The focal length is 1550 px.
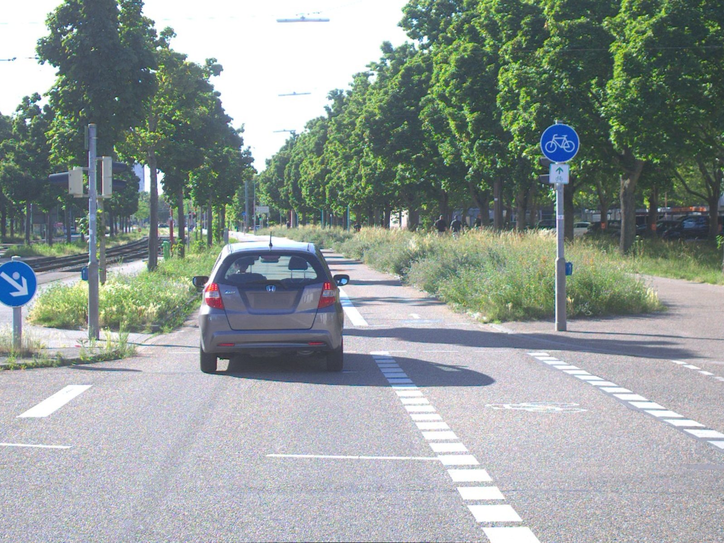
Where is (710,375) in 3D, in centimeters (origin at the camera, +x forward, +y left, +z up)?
(1793, -401, -119)

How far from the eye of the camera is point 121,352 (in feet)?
66.0

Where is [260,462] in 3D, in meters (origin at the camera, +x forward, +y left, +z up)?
(10.88, 0.71, -1.33)

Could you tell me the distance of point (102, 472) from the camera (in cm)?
1040

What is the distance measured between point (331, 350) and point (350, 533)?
8.65 metres

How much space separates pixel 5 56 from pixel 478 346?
19340 mm

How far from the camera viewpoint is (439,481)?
33.1 feet

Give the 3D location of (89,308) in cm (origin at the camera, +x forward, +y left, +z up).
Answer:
(2682, 472, -64)

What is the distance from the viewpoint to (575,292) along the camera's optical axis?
26465 mm

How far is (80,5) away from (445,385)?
15.4 metres

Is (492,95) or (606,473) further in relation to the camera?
(492,95)

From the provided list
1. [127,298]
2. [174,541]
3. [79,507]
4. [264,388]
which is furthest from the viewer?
[127,298]

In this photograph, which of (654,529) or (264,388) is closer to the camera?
(654,529)

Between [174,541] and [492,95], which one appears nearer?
[174,541]

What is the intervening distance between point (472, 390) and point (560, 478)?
5694 mm

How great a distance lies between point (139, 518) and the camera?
28.8ft

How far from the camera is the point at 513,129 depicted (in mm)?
58971

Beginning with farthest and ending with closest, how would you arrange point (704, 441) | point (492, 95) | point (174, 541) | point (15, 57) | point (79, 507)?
point (492, 95) > point (15, 57) > point (704, 441) > point (79, 507) > point (174, 541)

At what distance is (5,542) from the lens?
810cm

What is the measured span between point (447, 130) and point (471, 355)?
55.2 m

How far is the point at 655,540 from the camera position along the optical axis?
26.5ft

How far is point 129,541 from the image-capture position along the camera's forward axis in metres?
8.00

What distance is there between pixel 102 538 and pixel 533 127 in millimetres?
42916
